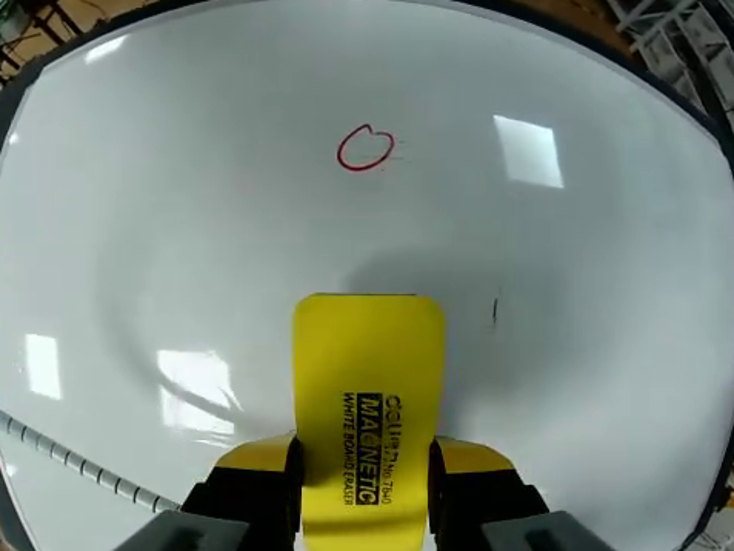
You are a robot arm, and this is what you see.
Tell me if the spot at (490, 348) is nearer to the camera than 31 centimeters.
yep
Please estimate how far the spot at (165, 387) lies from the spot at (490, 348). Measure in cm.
approx. 17.9 centimeters
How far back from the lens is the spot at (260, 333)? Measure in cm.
approx. 15.4 centimeters
